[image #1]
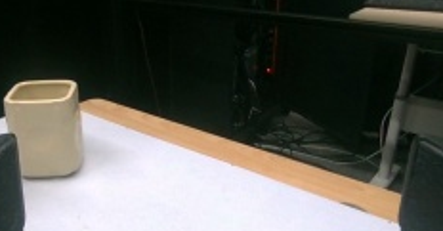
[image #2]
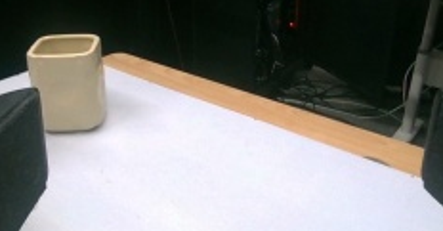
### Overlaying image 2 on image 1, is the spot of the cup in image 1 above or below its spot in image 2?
below

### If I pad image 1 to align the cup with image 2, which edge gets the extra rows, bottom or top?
bottom

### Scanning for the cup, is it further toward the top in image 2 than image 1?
yes

